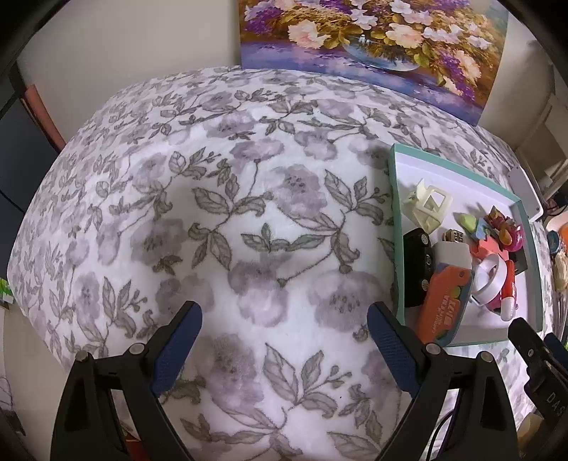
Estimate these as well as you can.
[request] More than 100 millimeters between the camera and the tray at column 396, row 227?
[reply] yes
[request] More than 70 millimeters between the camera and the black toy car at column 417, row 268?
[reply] yes
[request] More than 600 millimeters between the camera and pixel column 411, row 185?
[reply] no
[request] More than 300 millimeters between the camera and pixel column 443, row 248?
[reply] no
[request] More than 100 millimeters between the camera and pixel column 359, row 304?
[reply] yes
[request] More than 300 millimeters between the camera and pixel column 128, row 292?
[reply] no
